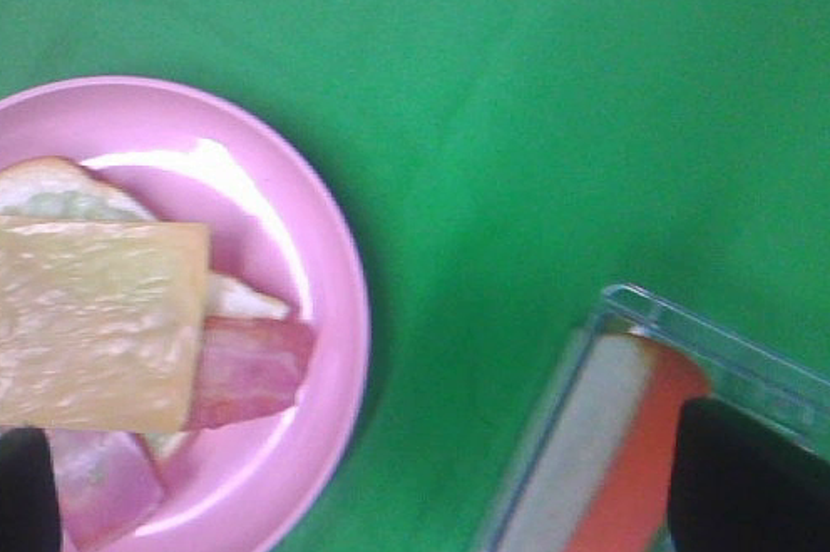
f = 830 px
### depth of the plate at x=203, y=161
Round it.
From the lens, the plate is about 36 centimeters away.

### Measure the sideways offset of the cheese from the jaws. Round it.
Centering the tool tip on the cheese calls for a sideways translation of 10 centimeters left.

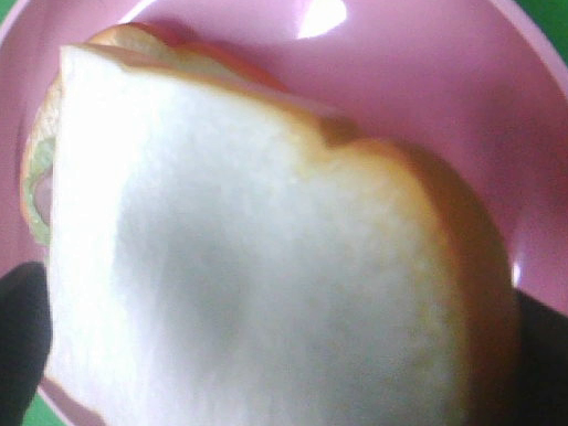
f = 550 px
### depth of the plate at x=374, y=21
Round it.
From the lens, the plate is about 17 centimeters away.

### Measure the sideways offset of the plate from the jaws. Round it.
Centering the tool tip on the plate calls for a sideways translation of 5 centimeters right.

